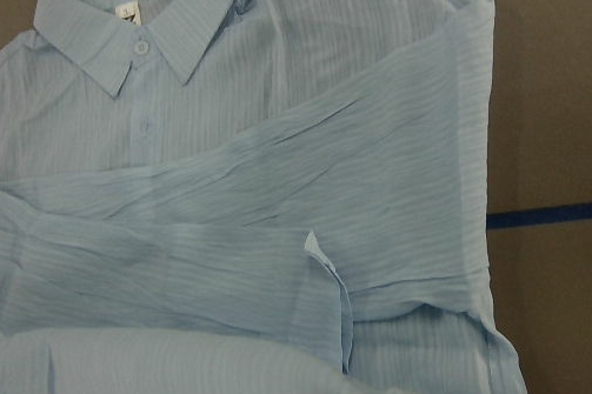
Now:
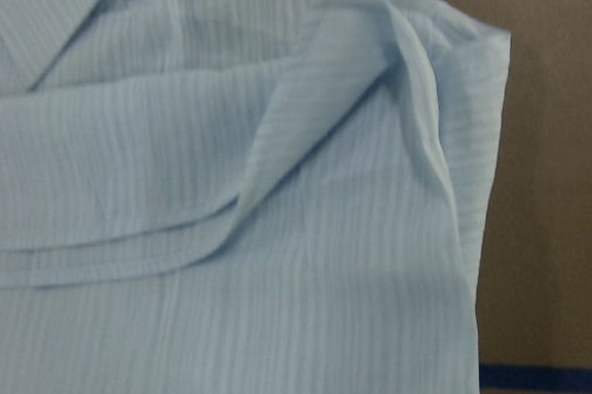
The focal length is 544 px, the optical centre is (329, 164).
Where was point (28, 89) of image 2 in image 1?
[183, 84]
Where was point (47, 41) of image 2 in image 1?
[192, 50]
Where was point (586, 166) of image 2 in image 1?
[554, 74]
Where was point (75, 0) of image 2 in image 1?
[208, 20]
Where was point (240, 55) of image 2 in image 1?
[320, 39]
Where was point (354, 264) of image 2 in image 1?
[410, 157]
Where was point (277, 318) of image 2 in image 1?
[365, 199]
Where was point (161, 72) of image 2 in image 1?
[270, 58]
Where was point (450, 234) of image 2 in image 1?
[468, 126]
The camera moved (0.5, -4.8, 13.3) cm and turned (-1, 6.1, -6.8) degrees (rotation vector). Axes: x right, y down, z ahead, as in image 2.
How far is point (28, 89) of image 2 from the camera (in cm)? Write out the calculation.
Same point in image 1: (183, 84)
Lens distortion: small
With the camera's turn undone = (183, 84) rotated by (1, -6.1, 6.8) degrees = (130, 50)
Disparity in x = 130 - 28 = 102 px
Pixels from centre = 130 - 329 = -199 px
Depth = (focal length · move right - pixels from centre · move ahead) / disparity = (544 · 0.5 - (-199) · 13.3) / 102 = (272 - (-2646.7)) / 102 = 2918.7 / 102 = 28.6 cm
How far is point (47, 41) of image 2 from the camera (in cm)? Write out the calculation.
Same point in image 1: (192, 50)
Lens distortion: small
With the camera's turn undone = (192, 50) rotated by (1, -6.1, 6.8) degrees = (144, 17)
Disparity in x = 144 - 47 = 97 px
Pixels from centre = 144 - 329 = -185 px
Depth = (focal length · move right - pixels from centre · move ahead) / disparity = (544 · 0.5 - (-185) · 13.3) / 97 = (272 - (-2460.5)) / 97 = 2732.5 / 97 = 28.2 cm
